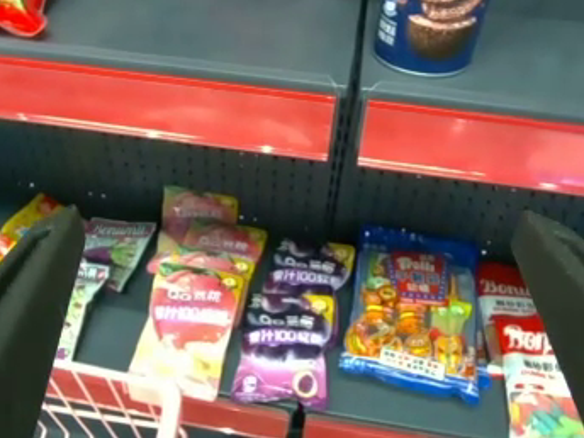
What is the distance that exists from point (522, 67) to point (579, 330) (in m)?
0.30

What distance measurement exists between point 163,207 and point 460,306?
0.43 metres

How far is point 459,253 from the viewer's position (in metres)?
0.77

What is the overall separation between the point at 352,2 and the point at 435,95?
0.489ft

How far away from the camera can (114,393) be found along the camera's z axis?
426mm

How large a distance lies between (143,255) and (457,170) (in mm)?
526

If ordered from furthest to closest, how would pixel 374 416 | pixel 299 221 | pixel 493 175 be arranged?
1. pixel 299 221
2. pixel 374 416
3. pixel 493 175

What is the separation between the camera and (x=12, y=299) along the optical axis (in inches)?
3.71

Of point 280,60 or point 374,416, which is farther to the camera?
point 374,416

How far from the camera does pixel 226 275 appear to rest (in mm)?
709

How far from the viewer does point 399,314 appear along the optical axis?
2.258 ft

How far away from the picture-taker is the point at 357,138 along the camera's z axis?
0.35 meters

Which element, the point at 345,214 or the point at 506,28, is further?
the point at 345,214

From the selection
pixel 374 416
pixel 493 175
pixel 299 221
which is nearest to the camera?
pixel 493 175

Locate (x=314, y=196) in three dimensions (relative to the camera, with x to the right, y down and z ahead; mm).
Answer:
(31, -30, 776)

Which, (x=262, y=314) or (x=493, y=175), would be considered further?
(x=262, y=314)

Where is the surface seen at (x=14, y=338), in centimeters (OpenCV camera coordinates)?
(-4.7, 2.0, 8.9)

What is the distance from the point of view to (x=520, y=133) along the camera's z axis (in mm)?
331

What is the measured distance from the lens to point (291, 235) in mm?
827

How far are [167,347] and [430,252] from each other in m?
0.37

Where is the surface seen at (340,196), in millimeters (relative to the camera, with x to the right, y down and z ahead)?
(66, -30, 771)

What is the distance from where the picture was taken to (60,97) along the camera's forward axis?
36.0 cm

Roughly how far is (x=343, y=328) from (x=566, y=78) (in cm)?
41.9
